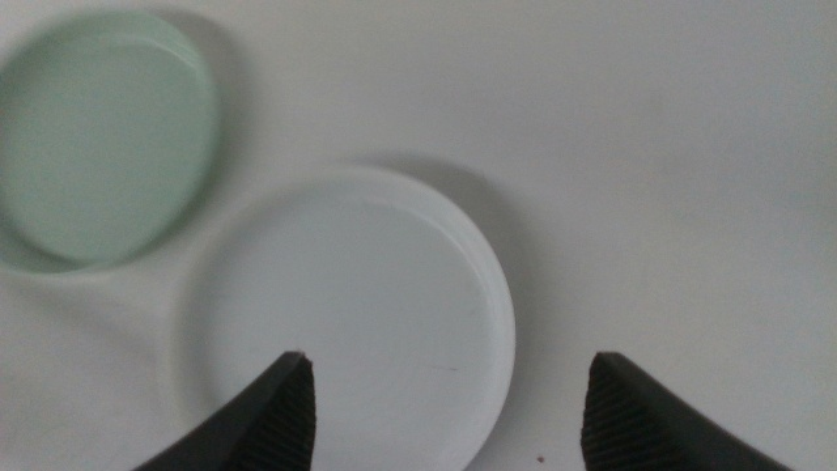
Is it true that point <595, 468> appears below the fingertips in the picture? Yes
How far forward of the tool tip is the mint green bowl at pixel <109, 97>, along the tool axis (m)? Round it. 0.31 m
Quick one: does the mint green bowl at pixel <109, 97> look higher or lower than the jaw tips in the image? Higher
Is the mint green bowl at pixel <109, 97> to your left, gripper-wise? Yes
